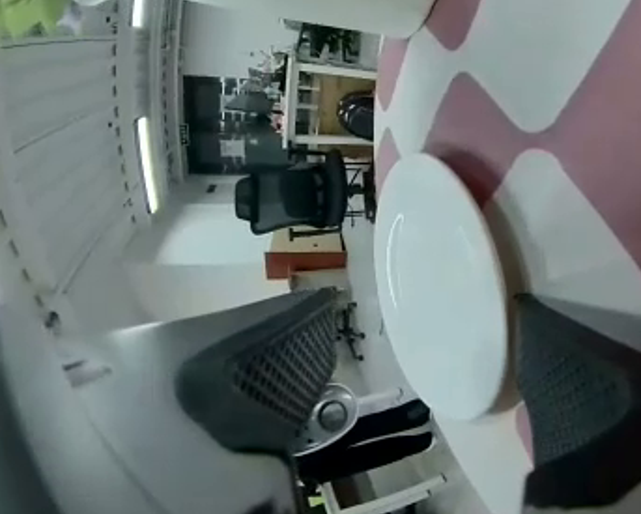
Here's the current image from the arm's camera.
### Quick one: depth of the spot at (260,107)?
About 2.26 m

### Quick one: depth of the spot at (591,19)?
About 0.03 m

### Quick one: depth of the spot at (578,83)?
About 0.05 m

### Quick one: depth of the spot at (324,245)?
About 3.70 m

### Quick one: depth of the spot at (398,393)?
About 2.25 m

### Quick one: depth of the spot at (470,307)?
About 0.12 m

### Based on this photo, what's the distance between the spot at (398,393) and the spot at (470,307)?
About 2.44 m

